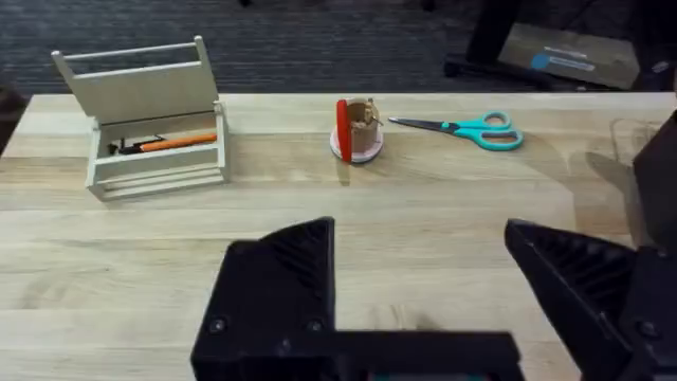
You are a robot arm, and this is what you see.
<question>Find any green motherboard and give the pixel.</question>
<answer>The camera can't see the green motherboard from here.</answer>
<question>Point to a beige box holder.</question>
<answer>(x=149, y=118)</answer>
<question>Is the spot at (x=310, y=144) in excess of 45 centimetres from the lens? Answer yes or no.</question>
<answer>yes</answer>
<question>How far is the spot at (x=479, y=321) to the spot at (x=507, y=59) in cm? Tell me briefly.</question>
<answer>Roughly 184 centimetres in a straight line.</answer>
